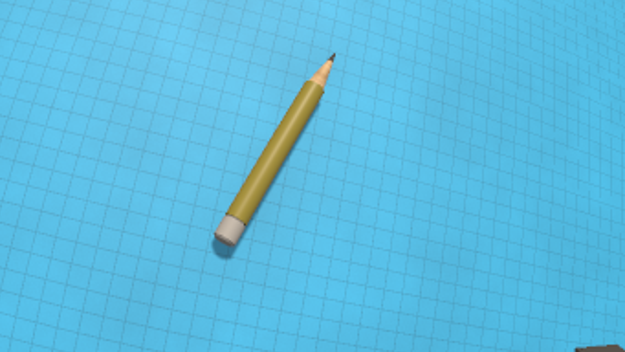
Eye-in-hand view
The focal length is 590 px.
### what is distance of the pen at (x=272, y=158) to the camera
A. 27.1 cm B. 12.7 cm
A

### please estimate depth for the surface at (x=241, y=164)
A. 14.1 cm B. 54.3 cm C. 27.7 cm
C

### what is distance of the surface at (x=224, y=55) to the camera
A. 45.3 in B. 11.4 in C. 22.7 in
B

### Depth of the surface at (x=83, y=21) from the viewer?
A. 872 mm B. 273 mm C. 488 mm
B

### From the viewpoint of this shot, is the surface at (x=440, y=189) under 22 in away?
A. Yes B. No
A

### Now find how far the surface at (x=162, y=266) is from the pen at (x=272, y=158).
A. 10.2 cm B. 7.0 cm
B

